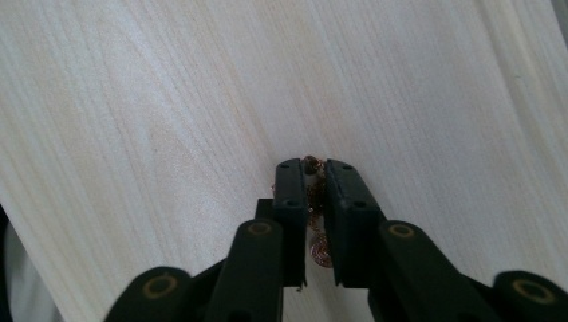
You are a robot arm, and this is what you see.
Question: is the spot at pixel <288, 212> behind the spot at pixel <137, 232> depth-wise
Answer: no

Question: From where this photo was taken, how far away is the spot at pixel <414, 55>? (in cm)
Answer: Judging by eye, the spot at pixel <414, 55> is 11 cm from the camera.

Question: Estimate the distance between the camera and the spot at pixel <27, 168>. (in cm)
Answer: Looking through the camera, the spot at pixel <27, 168> is about 11 cm away.

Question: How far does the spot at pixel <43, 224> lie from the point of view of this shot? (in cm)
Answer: Seen from the camera, the spot at pixel <43, 224> lies at a depth of 12 cm.

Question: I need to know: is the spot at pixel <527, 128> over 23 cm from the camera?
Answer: no

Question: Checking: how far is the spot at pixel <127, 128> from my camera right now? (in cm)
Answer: Looking through the camera, the spot at pixel <127, 128> is about 11 cm away.

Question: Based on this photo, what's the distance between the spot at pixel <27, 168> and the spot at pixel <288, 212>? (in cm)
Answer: distance from the spot at pixel <27, 168> to the spot at pixel <288, 212> is roughly 11 cm

